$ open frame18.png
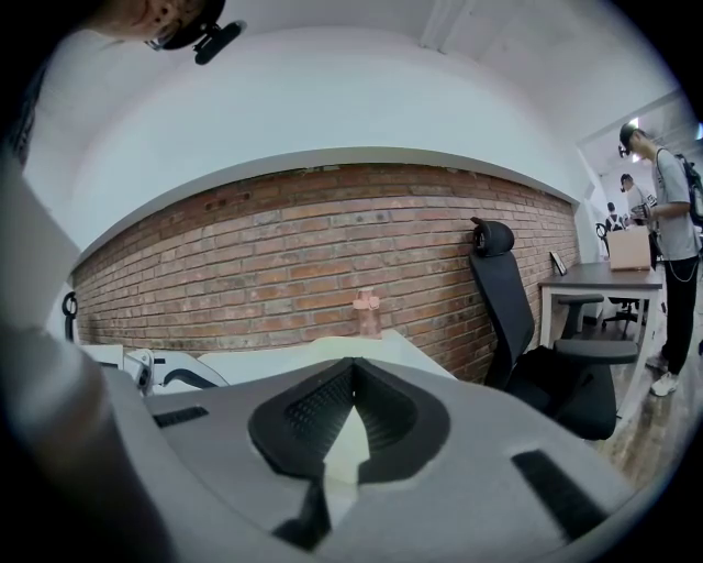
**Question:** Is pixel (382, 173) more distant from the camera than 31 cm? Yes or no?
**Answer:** Yes

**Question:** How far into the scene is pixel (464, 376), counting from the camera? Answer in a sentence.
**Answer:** Its depth is about 67.2 cm.

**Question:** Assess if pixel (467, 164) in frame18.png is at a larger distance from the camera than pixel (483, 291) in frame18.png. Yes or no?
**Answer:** Yes

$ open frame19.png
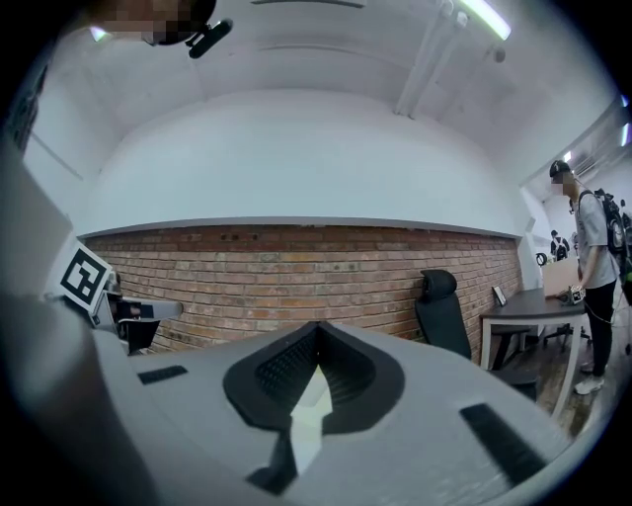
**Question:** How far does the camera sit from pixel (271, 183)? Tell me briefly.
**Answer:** Maybe 73.4 cm.

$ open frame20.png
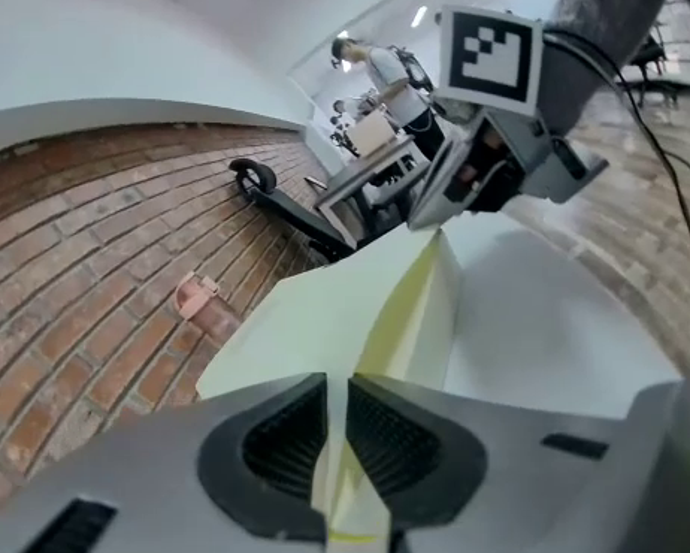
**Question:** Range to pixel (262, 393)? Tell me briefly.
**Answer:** Maybe 8.5 cm.

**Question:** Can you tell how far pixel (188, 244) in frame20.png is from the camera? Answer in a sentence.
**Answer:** The depth is 52.3 cm.

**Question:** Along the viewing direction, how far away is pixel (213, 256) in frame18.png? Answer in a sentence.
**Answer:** It's about 54.7 cm away.

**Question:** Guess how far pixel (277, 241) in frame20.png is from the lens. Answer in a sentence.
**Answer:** Its depth is about 90.2 cm.

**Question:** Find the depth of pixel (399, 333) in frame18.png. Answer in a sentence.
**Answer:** That's 57.5 cm.

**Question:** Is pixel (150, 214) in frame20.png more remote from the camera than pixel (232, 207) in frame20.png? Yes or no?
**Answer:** No

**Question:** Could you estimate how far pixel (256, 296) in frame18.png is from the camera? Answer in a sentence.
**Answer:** It's roughly 56.7 cm from the lens.

